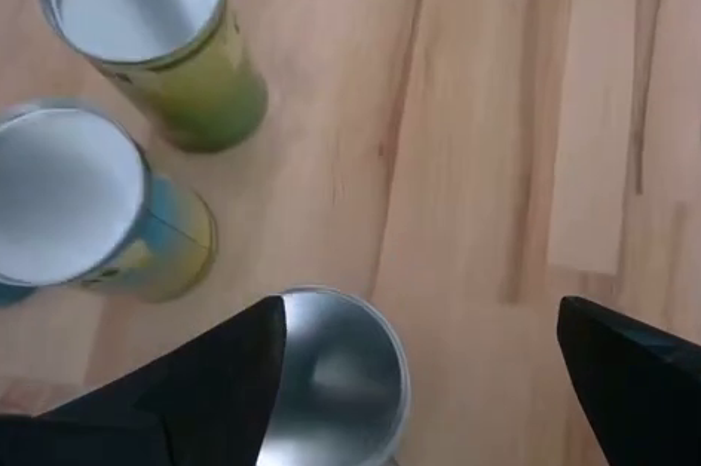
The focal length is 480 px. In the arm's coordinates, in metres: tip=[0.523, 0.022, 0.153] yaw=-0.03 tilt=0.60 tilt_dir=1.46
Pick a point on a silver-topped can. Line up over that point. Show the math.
Silver-topped can: pixel (334, 376)
Going straight down, the gripper lands at: (390, 335)
Offset right in the image ≈ -0.025 m
Offset up in the image ≈ -0.016 m
Image right, in the arm's axes = (cos(yaw), sin(yaw)) = (cos(-0.03), sin(-0.03)) = (1.000, -0.030)
Image up, in the arm's axes = (-sin(yaw), cos(yaw)) = (0.030, 1.000)
Move = offset right × image right + offset up × image up = -0.025 × (1.000, -0.030) + (-0.016) × (0.030, 1.000) = (-0.025, -0.015) m
Target = tip + move = (0.523, 0.022) + (-0.025, -0.015) = (0.498, 0.007) m
Distance to move = √((-0.025)² + (-0.015)²) = 0.029 m
Lined up to begin with (within 0.02 m)? 0.029 ≥ 0.02, so no
